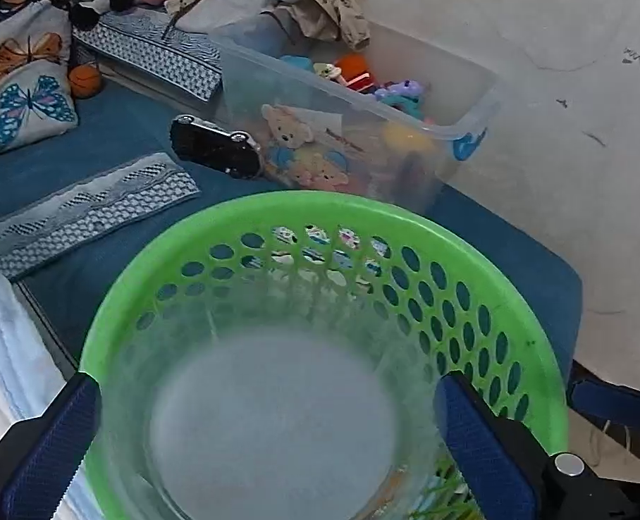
Tell me the distance from the camera to the spot at (414, 0). Give it in m. Round it. Tell me briefly.
0.69 m, roughly.
Tell me the distance from the camera to the spot at (187, 11). Give it in m. Round it. Tell me briefly.
0.77 m, roughly.
Tell me the distance from the camera to the spot at (368, 122). Give it in m. Round it. Tell me briefly.
0.57 m, roughly.
Tell me the distance from the camera to the spot at (170, 238). Give it in m. Round it. Tell me briefly.
0.24 m, roughly.
Tell me the distance from the camera to the spot at (137, 508). Give it in m. Round it. Tell me briefly.
0.15 m, roughly.
Tell me the distance from the camera to the spot at (1, 416). Give it in m. Round it. Tell me briefly.
0.16 m, roughly.
camera to the spot at (262, 248) distance pls
Give it in m. Round it. Tell me briefly.
That's 0.29 m.
how far between the spot at (137, 508) and the spot at (368, 122)
Give it in m. Round it. Tell me briefly.
~0.53 m
